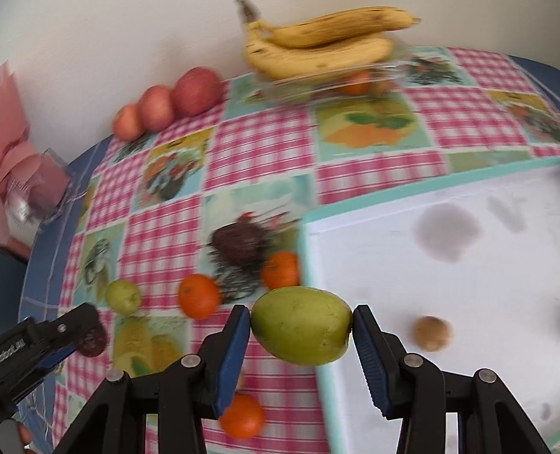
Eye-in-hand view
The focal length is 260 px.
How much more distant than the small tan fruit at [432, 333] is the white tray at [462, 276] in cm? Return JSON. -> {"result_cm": 2.2}
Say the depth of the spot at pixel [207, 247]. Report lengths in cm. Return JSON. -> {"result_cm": 24.4}
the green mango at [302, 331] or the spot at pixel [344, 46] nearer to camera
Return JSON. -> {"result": "green mango at [302, 331]"}
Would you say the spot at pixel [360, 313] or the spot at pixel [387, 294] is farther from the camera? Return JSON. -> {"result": "spot at pixel [387, 294]"}
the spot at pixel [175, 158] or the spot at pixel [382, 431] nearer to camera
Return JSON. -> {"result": "spot at pixel [382, 431]"}
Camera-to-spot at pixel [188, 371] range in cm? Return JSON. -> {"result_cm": 6.8}
